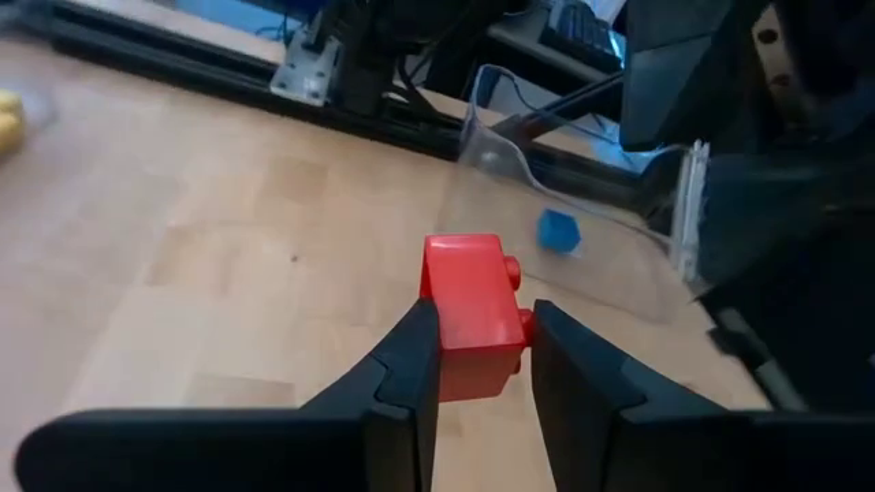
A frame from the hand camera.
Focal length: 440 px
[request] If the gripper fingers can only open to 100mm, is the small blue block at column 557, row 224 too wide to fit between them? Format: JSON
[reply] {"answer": false}
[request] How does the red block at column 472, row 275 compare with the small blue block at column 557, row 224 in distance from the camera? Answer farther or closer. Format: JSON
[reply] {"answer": "closer"}
